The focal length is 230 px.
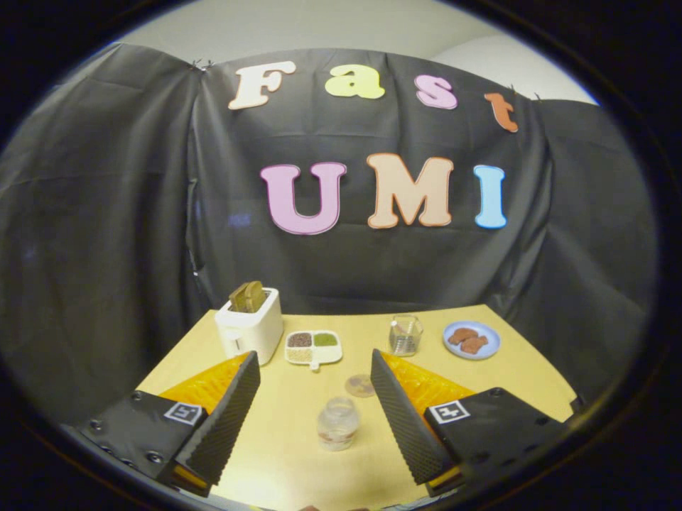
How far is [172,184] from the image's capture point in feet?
2.249

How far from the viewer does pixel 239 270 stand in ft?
2.801

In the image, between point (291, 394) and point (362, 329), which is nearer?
point (291, 394)

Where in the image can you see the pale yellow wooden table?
[289, 454]

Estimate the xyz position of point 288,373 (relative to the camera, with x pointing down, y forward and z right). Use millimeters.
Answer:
(324, 480, -122)

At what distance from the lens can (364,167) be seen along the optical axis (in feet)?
2.527

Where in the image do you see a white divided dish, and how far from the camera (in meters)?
[313, 348], 0.562 meters

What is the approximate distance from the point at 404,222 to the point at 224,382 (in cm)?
81.8

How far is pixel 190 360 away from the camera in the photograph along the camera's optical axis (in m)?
0.453

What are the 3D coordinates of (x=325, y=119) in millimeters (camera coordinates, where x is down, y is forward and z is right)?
(-575, 718, -44)

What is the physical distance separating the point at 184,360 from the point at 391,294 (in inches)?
30.08

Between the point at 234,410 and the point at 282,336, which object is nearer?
the point at 234,410

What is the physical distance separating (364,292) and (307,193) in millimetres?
476

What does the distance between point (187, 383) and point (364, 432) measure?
0.409 meters

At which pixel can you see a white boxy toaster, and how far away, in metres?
[251,328], 0.453 metres

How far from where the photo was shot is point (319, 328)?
26.60 inches

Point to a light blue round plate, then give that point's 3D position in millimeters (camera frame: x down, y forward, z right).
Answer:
[471,339], at (274, 563, 387)

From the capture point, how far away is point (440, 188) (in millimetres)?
795

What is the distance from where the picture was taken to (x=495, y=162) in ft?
2.550

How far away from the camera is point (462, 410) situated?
0.061m

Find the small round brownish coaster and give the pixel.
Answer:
(359, 385)

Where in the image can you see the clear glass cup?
(406,336)

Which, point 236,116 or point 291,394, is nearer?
point 291,394
